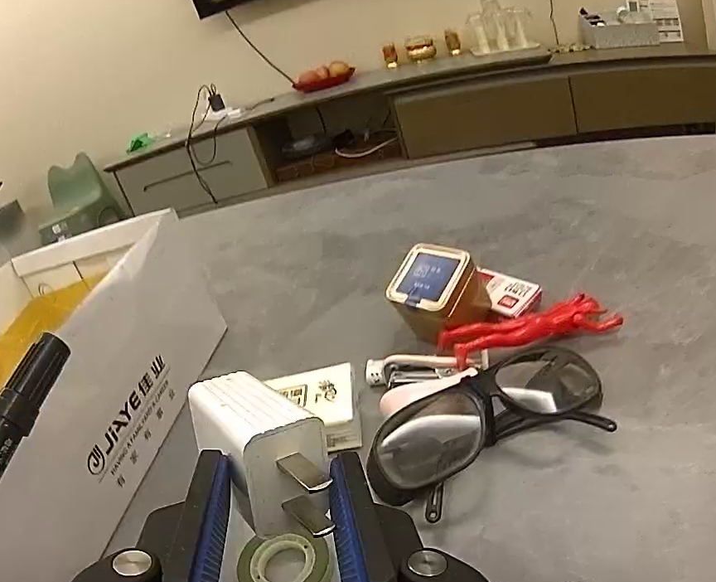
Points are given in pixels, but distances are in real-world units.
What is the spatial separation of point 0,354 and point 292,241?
1.127ft

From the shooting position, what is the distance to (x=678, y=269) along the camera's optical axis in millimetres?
351

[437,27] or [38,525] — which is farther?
[437,27]

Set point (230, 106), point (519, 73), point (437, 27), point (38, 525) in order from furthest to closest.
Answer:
point (230, 106), point (437, 27), point (519, 73), point (38, 525)

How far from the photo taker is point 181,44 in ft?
5.972

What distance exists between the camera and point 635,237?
40.6 cm

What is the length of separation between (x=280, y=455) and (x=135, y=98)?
2244 mm

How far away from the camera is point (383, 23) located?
1.718 m

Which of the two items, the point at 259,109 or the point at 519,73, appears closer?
the point at 519,73

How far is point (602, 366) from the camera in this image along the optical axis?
293mm

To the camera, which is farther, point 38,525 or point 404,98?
point 404,98

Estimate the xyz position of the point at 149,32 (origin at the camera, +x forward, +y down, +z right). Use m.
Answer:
(1.804, -1.101, -0.817)

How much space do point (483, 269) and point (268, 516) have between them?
0.308 meters

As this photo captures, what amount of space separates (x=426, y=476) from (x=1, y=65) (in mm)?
2712

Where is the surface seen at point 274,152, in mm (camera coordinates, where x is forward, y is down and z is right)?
(1800, -506, -292)

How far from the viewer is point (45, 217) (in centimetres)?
232.1

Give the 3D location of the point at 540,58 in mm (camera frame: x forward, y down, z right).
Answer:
(1400, -720, 587)

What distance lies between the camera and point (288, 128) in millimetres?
1956

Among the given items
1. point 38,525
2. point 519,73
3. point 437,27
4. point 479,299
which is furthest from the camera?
point 437,27

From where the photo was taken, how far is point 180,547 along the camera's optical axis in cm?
7.8

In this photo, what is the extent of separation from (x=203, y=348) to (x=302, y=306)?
0.312 feet

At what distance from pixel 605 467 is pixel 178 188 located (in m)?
1.834

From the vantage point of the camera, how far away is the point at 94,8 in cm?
174.8
